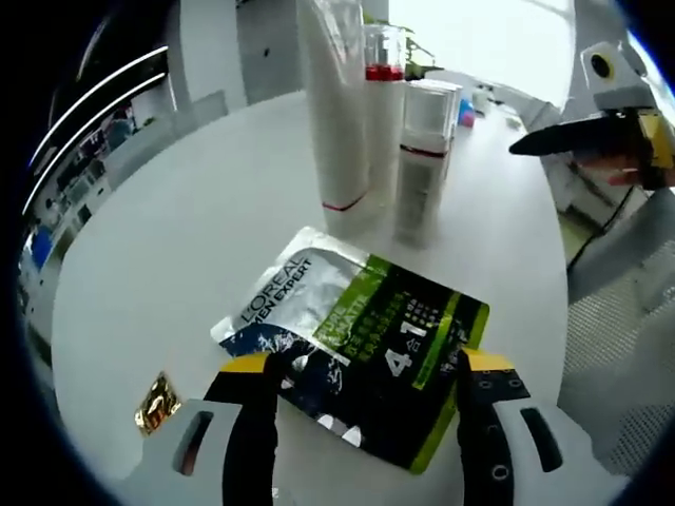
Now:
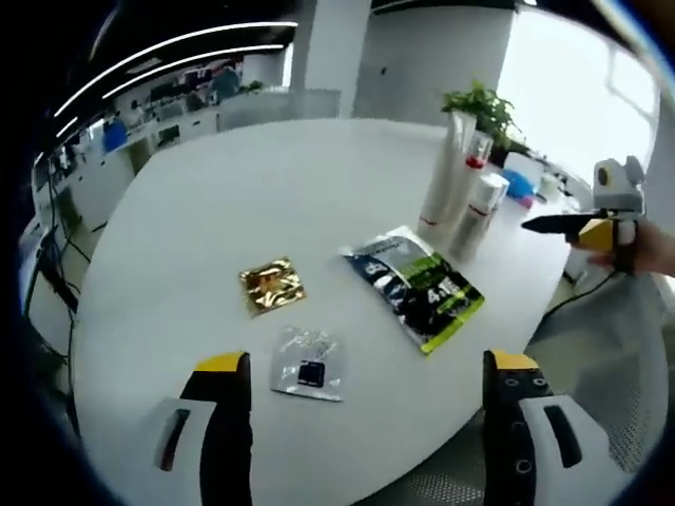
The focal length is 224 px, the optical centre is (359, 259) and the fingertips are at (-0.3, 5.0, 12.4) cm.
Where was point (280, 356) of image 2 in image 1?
out of view
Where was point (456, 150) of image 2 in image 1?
[334, 58]
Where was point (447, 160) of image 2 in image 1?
[327, 82]
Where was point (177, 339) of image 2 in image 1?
out of view
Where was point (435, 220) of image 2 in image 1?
[349, 201]
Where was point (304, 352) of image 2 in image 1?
out of view
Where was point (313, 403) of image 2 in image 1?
out of view
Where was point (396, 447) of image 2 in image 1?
out of view
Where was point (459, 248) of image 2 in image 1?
[411, 229]
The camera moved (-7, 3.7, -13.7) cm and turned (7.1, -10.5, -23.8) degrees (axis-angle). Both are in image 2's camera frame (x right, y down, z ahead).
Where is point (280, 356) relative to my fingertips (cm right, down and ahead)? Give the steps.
Match in image 1: out of view, so can't triangulate
Estimated depth ≈ 17.6 cm
Right of the camera ≈ -7.1 cm
Down from the camera ≈ 8.7 cm
Offset = (right, down, depth) - fingertips = (-7.1, 8.7, 17.6) - (-0.3, 5.0, 12.4) = (-6.8, 3.7, 5.2) cm
If I closed now, would that point be between the fingertips? no
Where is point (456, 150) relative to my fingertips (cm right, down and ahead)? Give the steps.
Match in image 1: (334, 58)
Lens distortion: too large to triangulate
Estimated depth ≈ 22.3 cm
Right of the camera ≈ 11.3 cm
Down from the camera ≈ -12.8 cm
Offset = (right, down, depth) - fingertips = (11.3, -12.8, 22.3) - (-0.3, 5.0, 12.4) = (11.6, -17.8, 9.9) cm
If I closed now, would that point be between the fingertips? no
